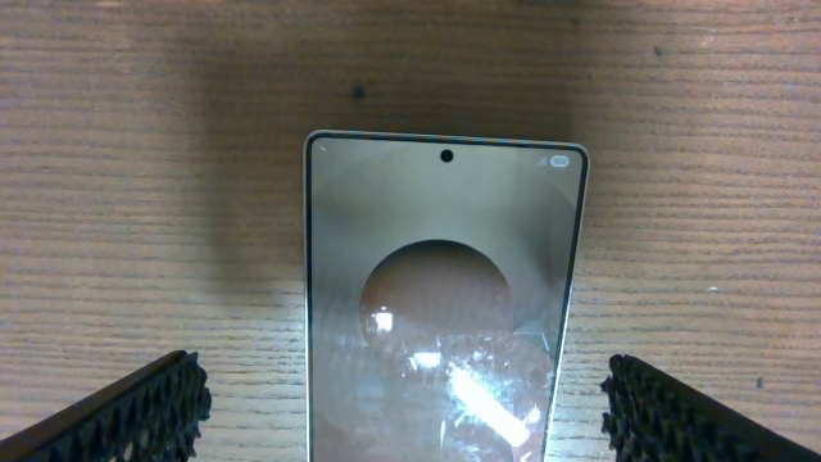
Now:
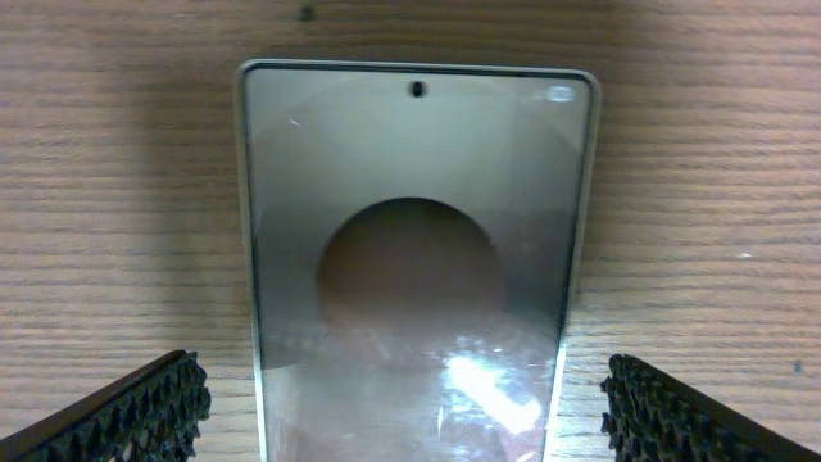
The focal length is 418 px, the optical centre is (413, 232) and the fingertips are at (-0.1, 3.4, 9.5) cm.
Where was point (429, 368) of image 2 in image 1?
[448, 379]
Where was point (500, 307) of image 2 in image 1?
[509, 328]
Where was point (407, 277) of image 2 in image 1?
[432, 303]
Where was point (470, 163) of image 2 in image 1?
[486, 213]
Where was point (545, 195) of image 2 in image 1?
[548, 239]
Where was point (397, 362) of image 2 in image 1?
[422, 373]
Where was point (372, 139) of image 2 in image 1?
[409, 194]
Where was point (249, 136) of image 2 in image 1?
[310, 190]
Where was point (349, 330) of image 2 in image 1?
[384, 345]
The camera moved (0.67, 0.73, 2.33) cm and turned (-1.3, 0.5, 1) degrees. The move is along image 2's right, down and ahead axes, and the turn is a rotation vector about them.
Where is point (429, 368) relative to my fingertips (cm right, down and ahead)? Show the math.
Same point in image 1: (448, 379)
Lens distortion: small
Without the rotation = (448, 379) rotated by (1.3, -0.5, -1) degrees = (447, 368)
Disparity in x = 447 − 429 = 18 px
Pixels from centre = 447 − 413 = 34 px
Depth = (focal length × move right − pixels from centre × move ahead) ÷ disparity = (418 × 0.67 − 34 × 2.33) ÷ 18 = (280.06 − 79.22) ÷ 18 = 200.84 ÷ 18 = 11.2 cm
Right of the camera = (x − centre x) × depth ÷ focal length = (429 − 413) × 11.2 ÷ 418 = 0.4 cm
Down from the camera = (y − centre y) × depth ÷ focal length = (368 − 232) × 11.2 ÷ 418 = 3.6 cm
Offset = (right, down, depth) − fingertips = (0.4, 3.6, 11.2) − (-0.1, 3.4, 9.5) = (0.5, 0.2, 1.7) cm
If I closed now, would that point be between the fingertips? maybe
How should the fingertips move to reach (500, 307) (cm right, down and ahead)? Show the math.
Same point in image 1: (509, 328)
Lens distortion: small
Without the rotation = (509, 328) rotated by (1.3, -0.5, -1) degrees = (506, 316)
Disparity in y = 316 − 307 = 9 px, too small to triangulate
Depth by eye ≈ 10.2 cm
Right of the camera = (x − centre x) × depth ÷ focal length = (500 − 413) × 10.2 ÷ 418 = 2.1 cm
Down from the camera = (y − centre y) × depth ÷ focal length = (307 − 232) × 10.2 ÷ 418 = 1.8 cm
Offset = (right, down, depth) − fingertips = (2.1, 1.8, 10.2) − (-0.1, 3.4, 9.5) = (2.2, -1.6, 0.7) cm
If I closed now, would that point be between the fingertips? maybe
